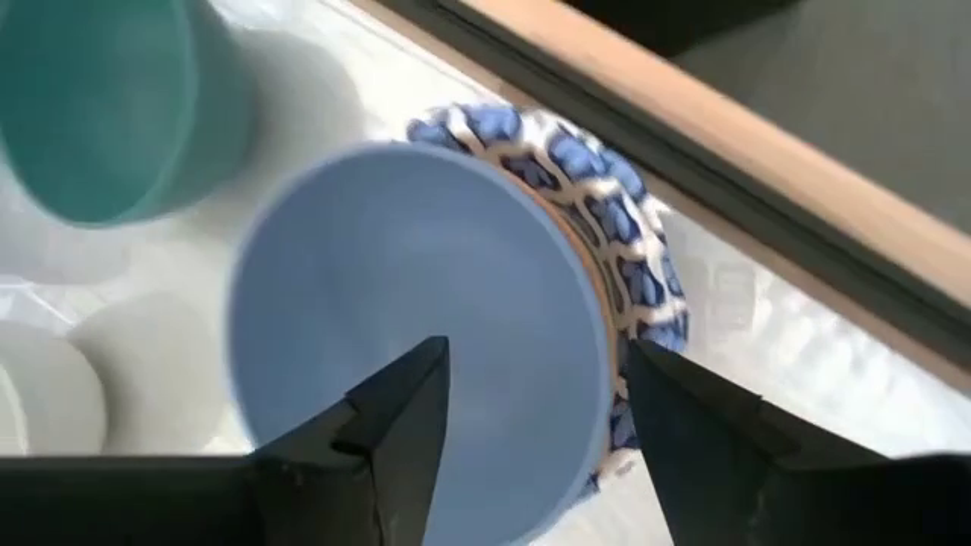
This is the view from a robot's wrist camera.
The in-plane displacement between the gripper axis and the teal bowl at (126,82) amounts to 26 centimeters to the left and 6 centimeters up.
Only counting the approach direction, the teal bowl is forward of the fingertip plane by 25 centimeters.
